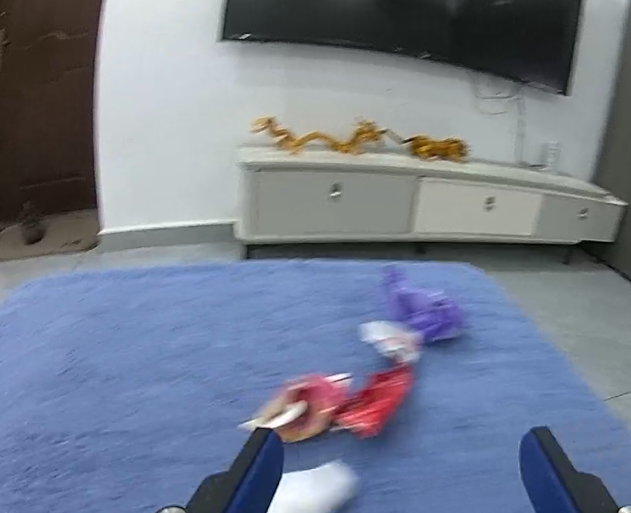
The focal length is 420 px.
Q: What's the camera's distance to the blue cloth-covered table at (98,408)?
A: about 26.7 cm
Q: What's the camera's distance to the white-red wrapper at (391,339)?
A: about 31.1 cm
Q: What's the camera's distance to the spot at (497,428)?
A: about 25.7 cm
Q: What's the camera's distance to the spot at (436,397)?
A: about 28.8 cm
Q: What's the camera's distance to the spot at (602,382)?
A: about 99.7 cm
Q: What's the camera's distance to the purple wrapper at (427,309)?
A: about 33.7 cm
